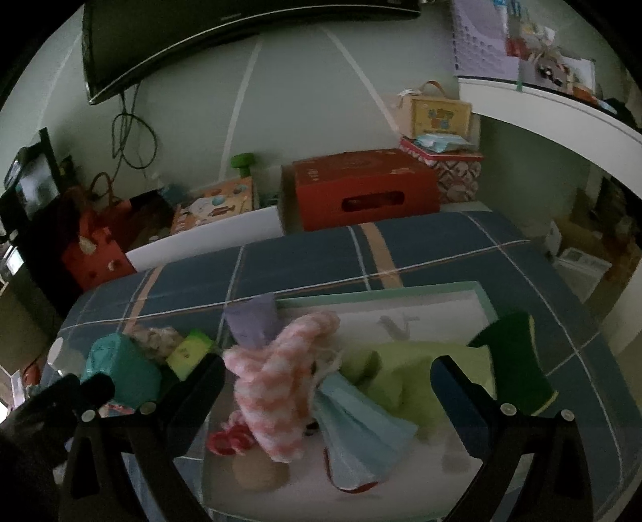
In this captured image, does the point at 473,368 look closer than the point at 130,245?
Yes

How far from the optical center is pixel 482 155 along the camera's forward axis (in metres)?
0.522

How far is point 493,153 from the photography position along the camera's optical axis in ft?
2.197

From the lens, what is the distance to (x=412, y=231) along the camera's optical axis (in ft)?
1.309

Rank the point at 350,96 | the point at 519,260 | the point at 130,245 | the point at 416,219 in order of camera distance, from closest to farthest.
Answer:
the point at 519,260
the point at 416,219
the point at 130,245
the point at 350,96

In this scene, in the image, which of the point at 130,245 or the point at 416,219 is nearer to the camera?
the point at 416,219

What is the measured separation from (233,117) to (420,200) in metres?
0.562

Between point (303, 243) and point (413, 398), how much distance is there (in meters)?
0.309

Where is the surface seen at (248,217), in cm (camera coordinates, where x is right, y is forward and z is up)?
(-14.8, 46.2, 12.9)

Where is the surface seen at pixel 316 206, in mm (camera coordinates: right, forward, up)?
(-16, 510, 163)

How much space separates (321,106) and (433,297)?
62.0 centimetres

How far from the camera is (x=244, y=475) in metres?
0.162

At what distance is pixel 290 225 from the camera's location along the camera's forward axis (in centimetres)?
56.3

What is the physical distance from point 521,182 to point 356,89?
79.6 centimetres

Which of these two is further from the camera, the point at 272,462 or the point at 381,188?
the point at 381,188

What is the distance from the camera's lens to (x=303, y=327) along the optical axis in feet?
0.665

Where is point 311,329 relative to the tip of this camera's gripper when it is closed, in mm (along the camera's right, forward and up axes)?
(-11, 73, -2)

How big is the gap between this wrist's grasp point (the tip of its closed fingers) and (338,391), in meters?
0.062

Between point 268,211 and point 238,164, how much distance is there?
279 mm

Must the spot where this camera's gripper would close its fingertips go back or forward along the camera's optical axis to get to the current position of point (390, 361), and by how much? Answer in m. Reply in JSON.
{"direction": "forward", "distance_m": 0.046}

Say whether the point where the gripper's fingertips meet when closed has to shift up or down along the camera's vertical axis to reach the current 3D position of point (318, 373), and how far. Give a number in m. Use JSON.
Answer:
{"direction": "down", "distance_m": 0.033}

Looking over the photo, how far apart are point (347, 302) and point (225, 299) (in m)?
0.182

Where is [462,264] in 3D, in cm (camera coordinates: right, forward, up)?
(20.0, 31.8, 2.7)

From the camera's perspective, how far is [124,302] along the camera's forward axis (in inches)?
14.81

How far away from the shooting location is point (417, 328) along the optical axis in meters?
0.258

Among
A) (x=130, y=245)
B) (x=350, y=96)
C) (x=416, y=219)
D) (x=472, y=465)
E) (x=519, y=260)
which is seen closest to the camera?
(x=472, y=465)

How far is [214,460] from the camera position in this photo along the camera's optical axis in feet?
0.583
